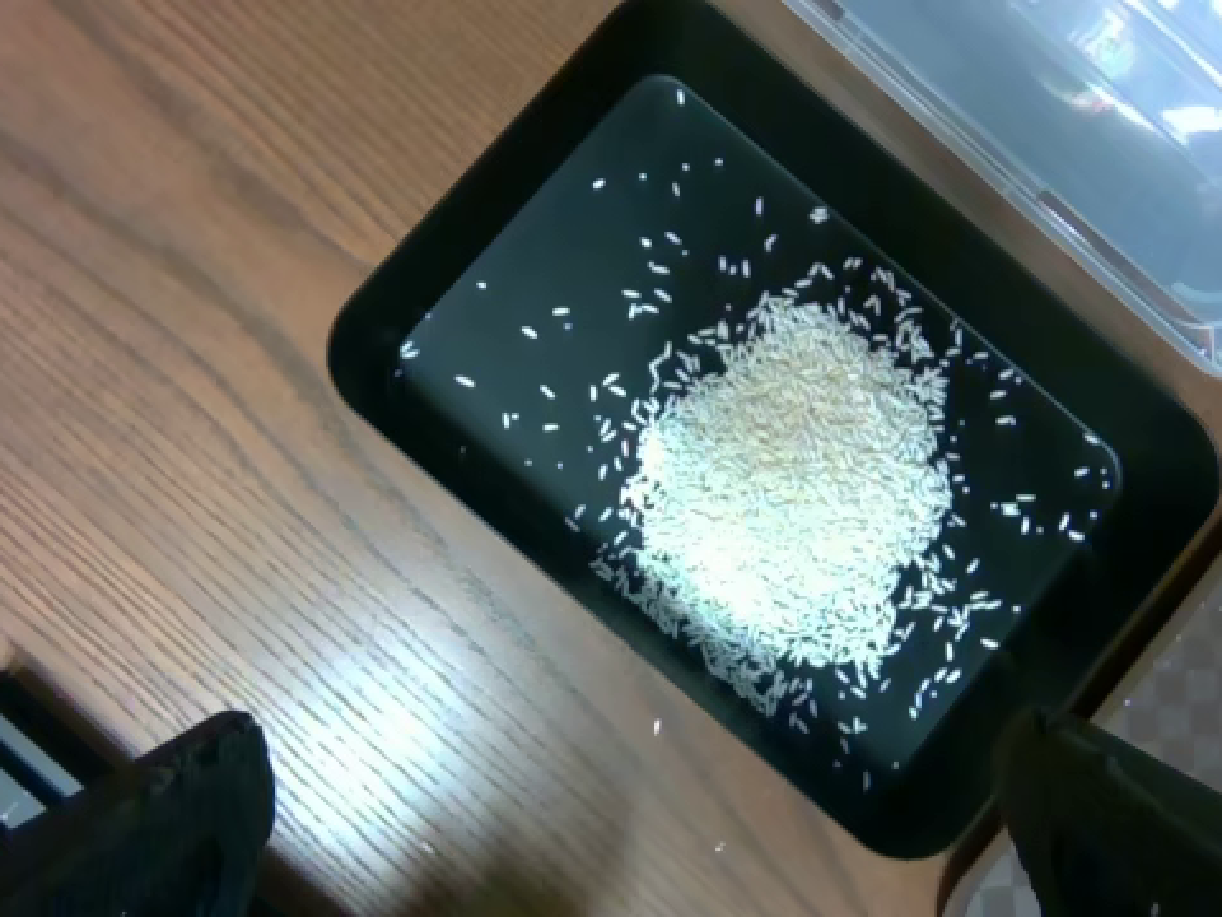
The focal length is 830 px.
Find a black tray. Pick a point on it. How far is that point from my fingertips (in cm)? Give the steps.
Where the fingertips would meet: pixel (622, 753), depth ~ 9.5 cm
Black tray: pixel (670, 103), depth ~ 32.4 cm
Ahead = object depth - fingertip depth = 32.4 - 9.5 = 22.9 cm
Right of the fingertips ~ 1.7 cm
Down from the fingertips ~ -17.4 cm
Straight-line distance = sqrt(ahead**2 + right**2 + down**2) = sqrt(22.9**2 + 1.7**2 + (-17.4)**2) = 28.8 cm
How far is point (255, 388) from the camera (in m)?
0.309
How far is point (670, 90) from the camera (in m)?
0.324
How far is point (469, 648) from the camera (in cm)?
30.6
